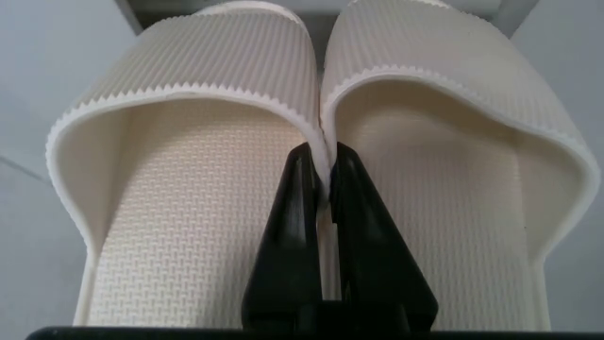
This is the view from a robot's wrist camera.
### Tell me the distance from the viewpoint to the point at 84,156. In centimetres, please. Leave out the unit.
11.0

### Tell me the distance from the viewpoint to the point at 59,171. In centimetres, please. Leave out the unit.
9.9

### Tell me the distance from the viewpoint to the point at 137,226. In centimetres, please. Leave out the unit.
11.8

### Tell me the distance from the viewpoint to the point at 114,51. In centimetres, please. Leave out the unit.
20.6

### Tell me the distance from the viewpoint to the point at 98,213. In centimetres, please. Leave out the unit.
11.9

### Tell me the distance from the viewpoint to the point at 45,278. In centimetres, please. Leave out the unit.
53.4

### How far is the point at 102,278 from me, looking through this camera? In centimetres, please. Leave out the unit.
10.9

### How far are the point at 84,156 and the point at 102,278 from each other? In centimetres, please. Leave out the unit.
4.4

